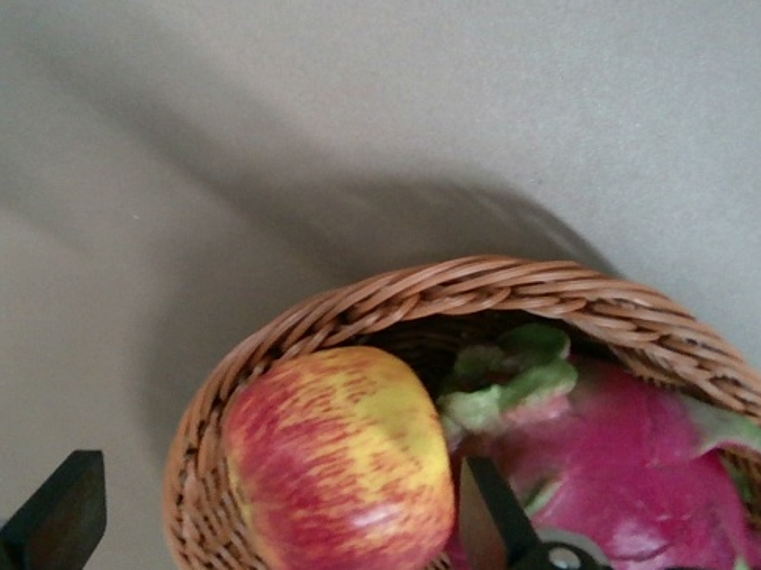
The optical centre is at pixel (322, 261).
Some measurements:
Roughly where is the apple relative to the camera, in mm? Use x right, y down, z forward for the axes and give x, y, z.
(3, 48, 164)
